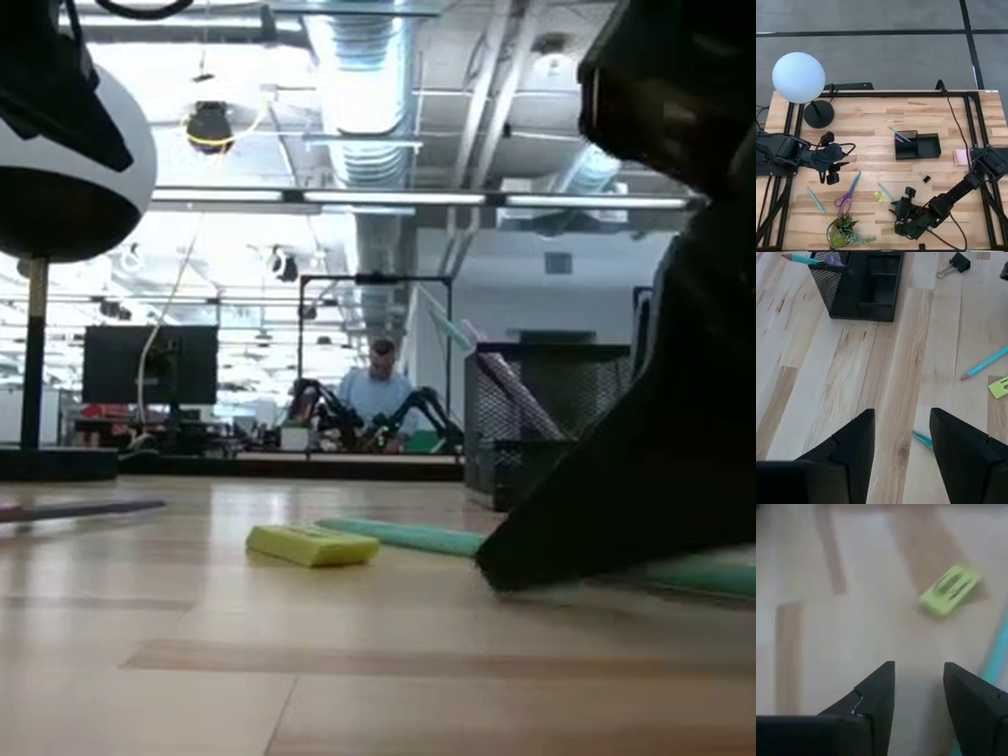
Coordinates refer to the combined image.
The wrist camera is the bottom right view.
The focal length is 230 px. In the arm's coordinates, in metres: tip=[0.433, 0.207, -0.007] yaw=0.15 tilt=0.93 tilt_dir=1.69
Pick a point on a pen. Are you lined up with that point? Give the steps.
Pen: pixel (1006, 626)
Going straight down, the gripper lands at: (918, 677)
Offset right in the picture ~ 0.055 m
Offset up in the picture ~ 0.033 m
Picture right, in the arm's axes = (cos(yaw), sin(yaw)) = (cos(0.15), sin(0.15)) = (0.989, 0.149)
Picture up, in the arm's axes = (-sin(yaw), cos(yaw)) = (-0.149, 0.989)
Move = offset right * picture right + offset up * picture up = 0.055 * (0.989, 0.149) + 0.033 * (-0.149, 0.989) = (0.049, 0.041) m
Goal = tip + move = (0.433, 0.207) + (0.049, 0.041) = (0.482, 0.248) m
Distance to move = sqrt(0.049**2 + 0.041**2) = 0.064 m
Lined up (within 0.02 m)? 0.064 >= 0.02, so no
